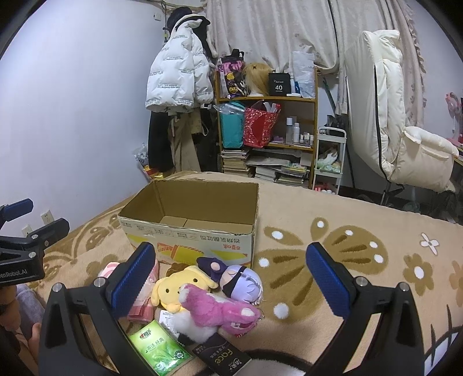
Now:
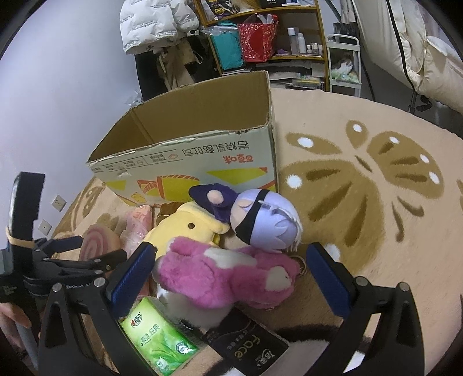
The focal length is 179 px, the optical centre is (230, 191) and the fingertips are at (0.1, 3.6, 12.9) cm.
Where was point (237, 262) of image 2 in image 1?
[225, 301]
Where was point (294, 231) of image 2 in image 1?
[258, 291]
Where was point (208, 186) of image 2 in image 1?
[210, 258]
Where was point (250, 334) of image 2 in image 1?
[226, 348]
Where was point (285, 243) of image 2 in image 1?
[252, 297]
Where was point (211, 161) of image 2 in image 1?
[216, 245]
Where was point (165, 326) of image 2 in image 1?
[168, 339]
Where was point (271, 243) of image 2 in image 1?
[244, 296]
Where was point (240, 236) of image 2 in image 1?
[224, 291]
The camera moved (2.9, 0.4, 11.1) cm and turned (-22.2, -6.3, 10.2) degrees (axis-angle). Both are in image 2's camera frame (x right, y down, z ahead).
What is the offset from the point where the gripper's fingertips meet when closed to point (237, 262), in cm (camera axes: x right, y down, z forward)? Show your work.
Match in image 1: (225, 301)
Lens distortion: too large to triangulate
Depth: about 11.4 cm
Right of the camera: about 0.5 cm
Down from the camera: about 4.8 cm
Offset = (right, down, depth) - fingertips = (0.5, 4.8, 11.4) - (0.1, 3.6, 12.9) = (0.4, 1.2, -1.5) cm
Between the fingers? yes
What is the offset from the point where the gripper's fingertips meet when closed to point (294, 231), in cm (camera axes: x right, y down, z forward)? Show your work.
Match in image 1: (258, 291)
Lens distortion: too large to triangulate
Depth: about 13.3 cm
Right of the camera: about 5.1 cm
Down from the camera: about 3.1 cm
Offset = (right, down, depth) - fingertips = (5.1, 3.1, 13.3) - (0.1, 3.6, 12.9) = (5.0, -0.5, 0.4) cm
Between the fingers? maybe
